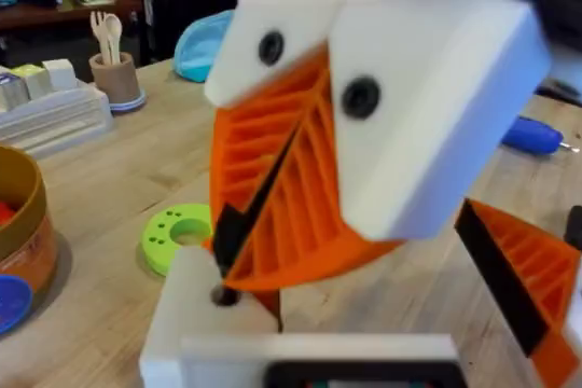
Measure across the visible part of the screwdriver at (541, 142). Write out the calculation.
True span ~ 4.4 cm
Edges: (537, 155), (547, 125)
Span in pixels = sqrt((547 - 537)**2 + (155 - 125)**2) = 32 px
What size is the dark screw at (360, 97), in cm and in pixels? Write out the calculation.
True span ~ 1.1 cm
Edges: (351, 116), (371, 78)
Span in pixels = sqrt((371 - 351)**2 + (116 - 78)**2) = 43 px
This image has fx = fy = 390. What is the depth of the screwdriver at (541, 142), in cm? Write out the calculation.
Distance from the camera = focal length * true span / span in pixels = 390 * 4.4 / 32 = 53.6 cm
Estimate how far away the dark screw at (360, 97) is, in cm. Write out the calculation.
Distance from the camera = focal length * true span / span in pixels = 390 * 1.1 / 43 = 10.0 cm
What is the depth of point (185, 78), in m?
0.696
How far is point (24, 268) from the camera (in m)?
0.279
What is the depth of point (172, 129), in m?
0.554
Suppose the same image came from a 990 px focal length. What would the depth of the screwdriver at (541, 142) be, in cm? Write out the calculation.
Distance from the camera = focal length * true span / span in pixels = 990 * 4.4 / 32 = 136.1 cm
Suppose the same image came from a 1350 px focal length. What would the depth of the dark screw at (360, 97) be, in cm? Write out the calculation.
Distance from the camera = focal length * true span / span in pixels = 1350 * 1.1 / 43 = 34.5 cm
